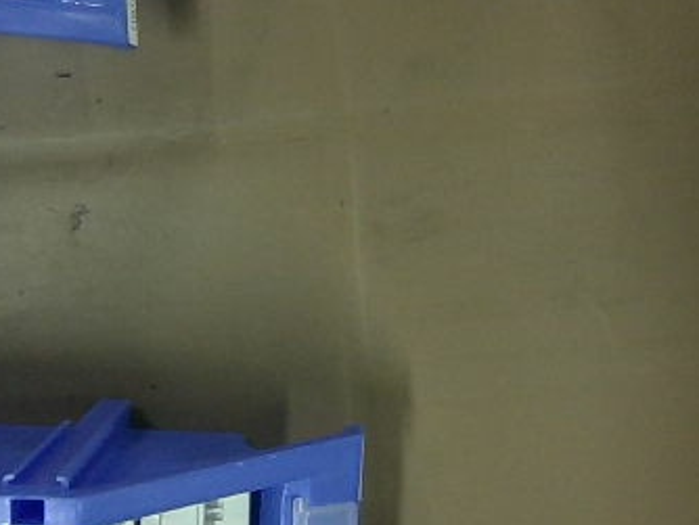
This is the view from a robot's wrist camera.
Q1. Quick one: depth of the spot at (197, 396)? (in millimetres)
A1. Approximately 433 mm.

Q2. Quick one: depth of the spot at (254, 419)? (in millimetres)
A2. Approximately 434 mm.

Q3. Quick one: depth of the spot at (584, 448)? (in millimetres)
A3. Approximately 442 mm.

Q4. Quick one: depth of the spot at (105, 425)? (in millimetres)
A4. Approximately 393 mm.

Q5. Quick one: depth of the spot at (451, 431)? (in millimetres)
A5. Approximately 439 mm.

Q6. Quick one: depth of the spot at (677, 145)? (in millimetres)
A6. Approximately 432 mm.

